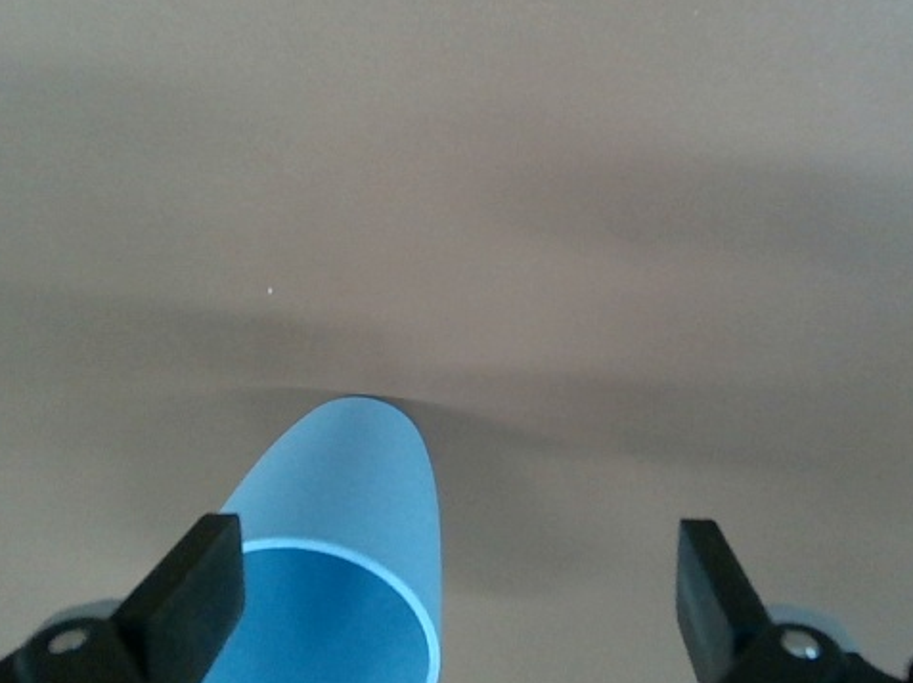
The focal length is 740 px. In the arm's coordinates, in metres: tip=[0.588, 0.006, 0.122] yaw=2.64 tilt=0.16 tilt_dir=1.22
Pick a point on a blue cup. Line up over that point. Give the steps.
Blue cup: pixel (334, 641)
Going straight down, the gripper lands at: (475, 336)
Offset right in the image ≈ -0.048 m
Offset up in the image ≈ -0.083 m
Image right, in the arm's axes = (cos(yaw), sin(yaw)) = (cos(2.64), sin(2.64)) = (-0.877, 0.481)
Image up, in the arm's axes = (-sin(yaw), cos(yaw)) = (-0.481, -0.877)
Move = offset right · image right + offset up · image up = -0.048 · (-0.877, 0.481) + (-0.083) · (-0.481, -0.877) = (0.082, 0.050) m
Goal = tip + move = (0.588, 0.006) + (0.082, 0.050) = (0.670, 0.056) m
Distance to move = √(0.082² + 0.050²) = 0.096 m
Lined up before moving (within 0.02 m)? 0.096 ≥ 0.02, so no
